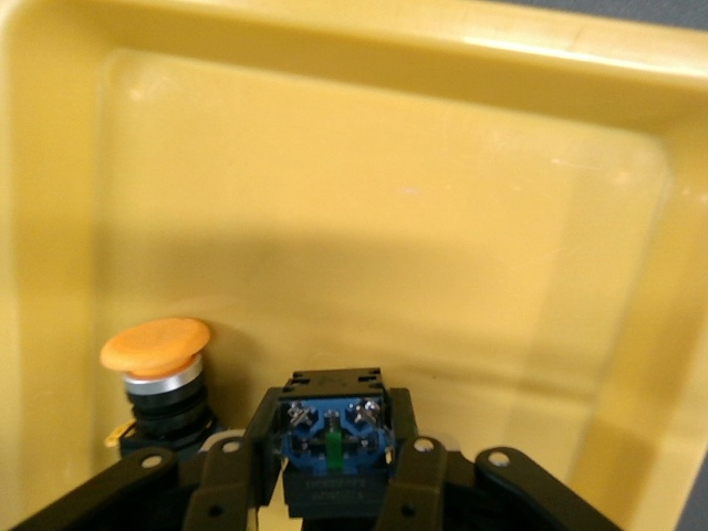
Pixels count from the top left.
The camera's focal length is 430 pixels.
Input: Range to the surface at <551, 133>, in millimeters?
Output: About 153 mm from the camera.
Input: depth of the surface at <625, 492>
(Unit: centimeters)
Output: Depth: 15.6 cm.
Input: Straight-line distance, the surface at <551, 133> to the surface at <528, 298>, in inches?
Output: It's about 2.4 in.
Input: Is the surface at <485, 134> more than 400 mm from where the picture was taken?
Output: no
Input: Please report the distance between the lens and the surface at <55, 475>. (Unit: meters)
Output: Looks like 0.194 m.
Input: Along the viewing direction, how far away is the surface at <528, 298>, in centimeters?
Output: Approximately 16.6 cm.
